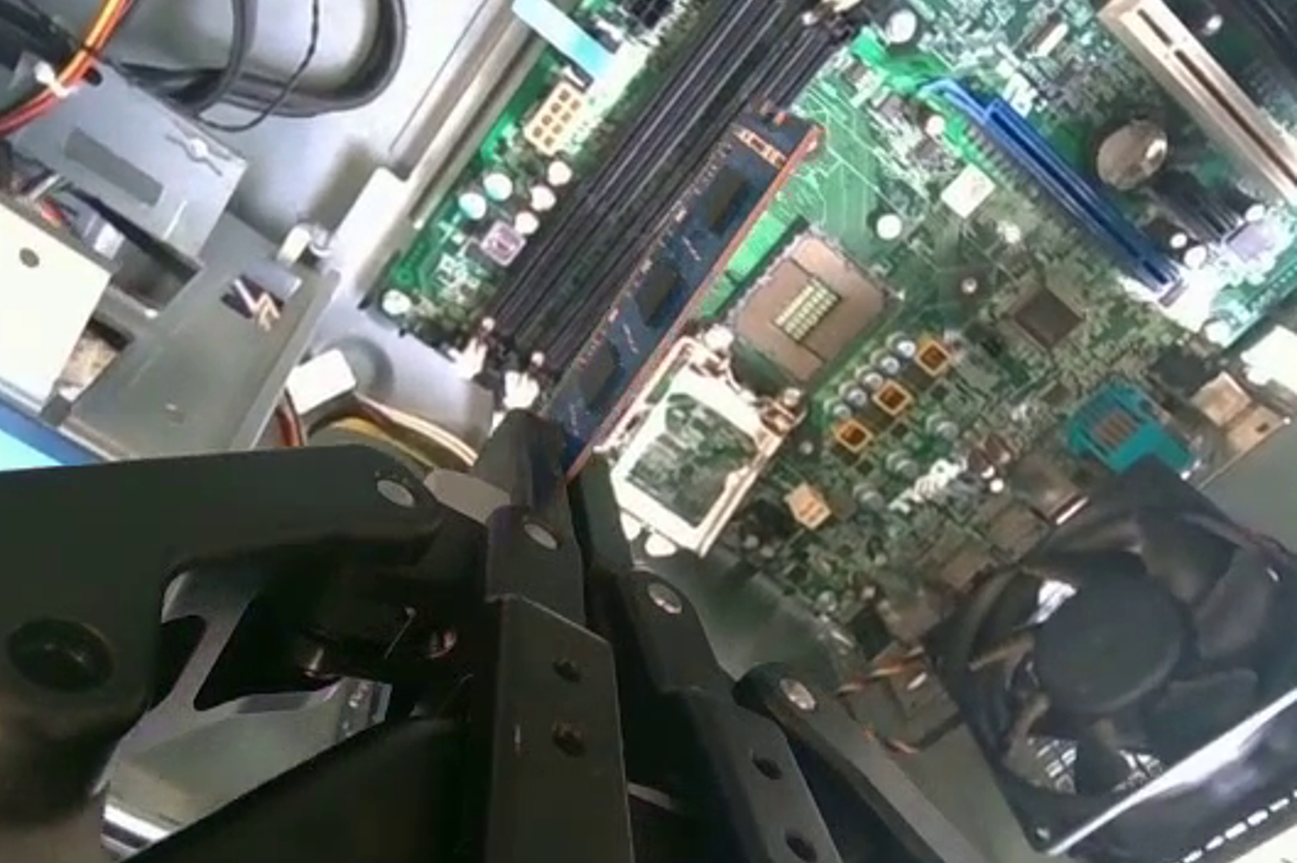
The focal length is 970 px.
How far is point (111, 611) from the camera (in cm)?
7.4
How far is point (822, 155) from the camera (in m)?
0.296
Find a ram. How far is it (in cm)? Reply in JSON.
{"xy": [697, 251], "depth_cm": 14.2}
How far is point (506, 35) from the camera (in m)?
0.291
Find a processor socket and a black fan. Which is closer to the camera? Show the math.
Processor socket: at (687, 444), depth: about 34.8 cm
Black fan: at (1126, 653), depth: about 26.5 cm
Comparison: 26.5 < 34.8
Closer to the camera: black fan
